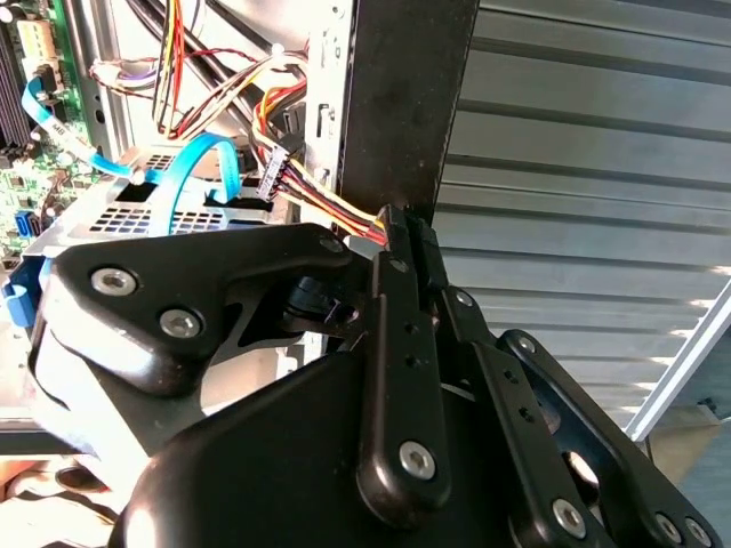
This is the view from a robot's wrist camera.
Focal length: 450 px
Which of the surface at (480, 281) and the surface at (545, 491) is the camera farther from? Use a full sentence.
From the camera's viewpoint, the farther of the surface at (480, 281) and the surface at (545, 491) is the surface at (480, 281).
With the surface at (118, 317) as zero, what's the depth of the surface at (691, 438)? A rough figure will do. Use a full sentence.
The surface at (691, 438) is more remote from the camera than the surface at (118, 317) by 82 cm.
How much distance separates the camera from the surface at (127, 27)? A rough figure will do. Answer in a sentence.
The distance between the camera and the surface at (127, 27) comes out to 27 cm.
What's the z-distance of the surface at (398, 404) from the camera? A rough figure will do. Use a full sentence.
Looking through the camera, the surface at (398, 404) is about 7 cm away.
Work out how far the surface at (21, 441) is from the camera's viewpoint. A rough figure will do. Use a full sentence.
In camera coordinates, the surface at (21, 441) has a depth of 22 cm.
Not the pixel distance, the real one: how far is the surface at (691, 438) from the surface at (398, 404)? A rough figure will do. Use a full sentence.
A straight line from the surface at (691, 438) to the surface at (398, 404) would be 109 cm long.
